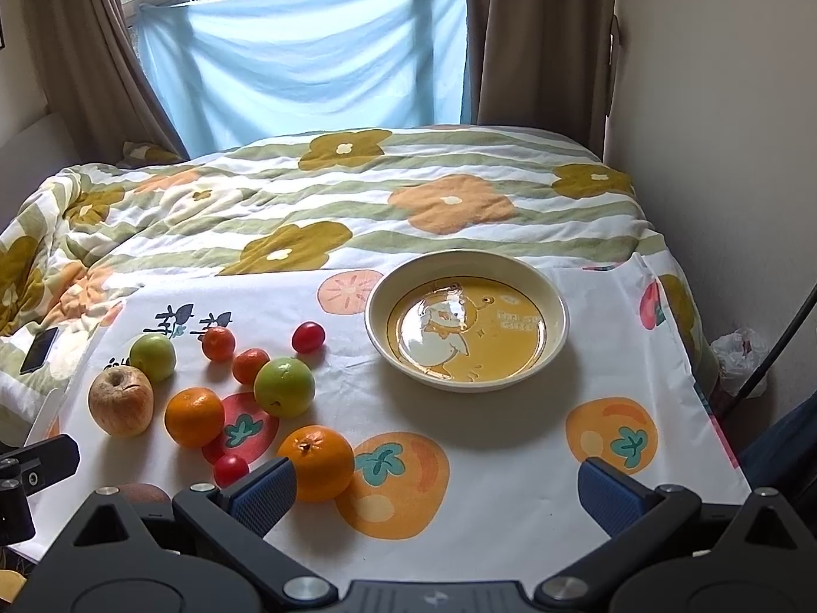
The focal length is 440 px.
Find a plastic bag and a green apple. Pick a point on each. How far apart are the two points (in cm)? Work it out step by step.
Plastic bag: pixel (740, 352), depth: about 76.6 cm
Green apple: pixel (285, 389), depth: about 35.6 cm
Gap in the image plane: about 77.5 cm
Depth gap = 76.6 - 35.6 = 41.0 cm
Straight-line distance = sqrt(gap in the image plane^2 + depth gap^2) = sqrt(77.5^2 + 41.0^2) = 87.7 cm
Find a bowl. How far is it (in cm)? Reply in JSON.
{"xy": [458, 320], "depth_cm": 45.7}
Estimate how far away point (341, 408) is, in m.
0.390
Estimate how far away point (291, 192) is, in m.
1.074
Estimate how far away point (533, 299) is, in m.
0.467
